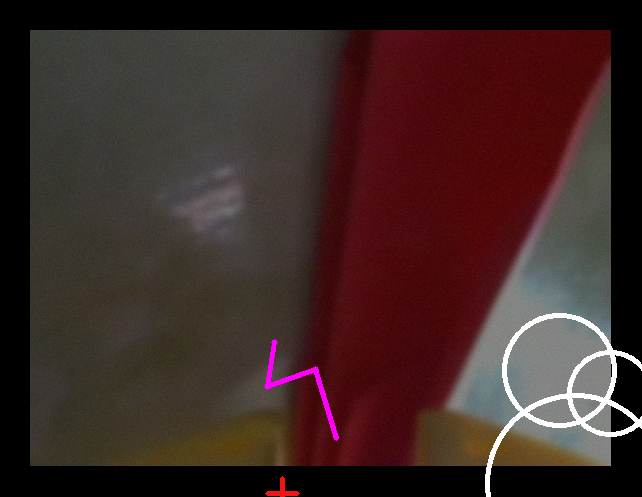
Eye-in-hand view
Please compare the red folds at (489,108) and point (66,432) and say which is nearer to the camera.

point (66,432)

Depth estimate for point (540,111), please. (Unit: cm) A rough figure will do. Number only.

12

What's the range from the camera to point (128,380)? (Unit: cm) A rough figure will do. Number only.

9

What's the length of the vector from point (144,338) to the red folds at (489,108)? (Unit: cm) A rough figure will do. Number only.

6

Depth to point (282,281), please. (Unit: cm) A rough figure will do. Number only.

10

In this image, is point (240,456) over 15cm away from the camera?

Nope.

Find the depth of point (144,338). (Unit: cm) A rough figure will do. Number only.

9

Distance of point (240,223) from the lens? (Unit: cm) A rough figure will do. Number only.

9

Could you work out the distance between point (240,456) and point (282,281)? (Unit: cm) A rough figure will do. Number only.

3

